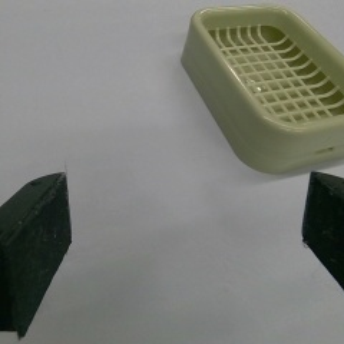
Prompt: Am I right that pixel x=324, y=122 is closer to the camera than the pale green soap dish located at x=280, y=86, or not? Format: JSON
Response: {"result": true}

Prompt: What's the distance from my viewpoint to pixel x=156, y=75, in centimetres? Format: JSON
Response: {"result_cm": 21.9}

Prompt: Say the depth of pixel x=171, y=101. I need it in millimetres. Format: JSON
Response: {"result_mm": 204}

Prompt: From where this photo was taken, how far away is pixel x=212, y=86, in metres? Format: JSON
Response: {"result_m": 0.193}

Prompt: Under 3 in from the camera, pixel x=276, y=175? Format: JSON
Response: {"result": false}

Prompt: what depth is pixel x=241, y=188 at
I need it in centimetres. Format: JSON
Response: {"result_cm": 17.1}

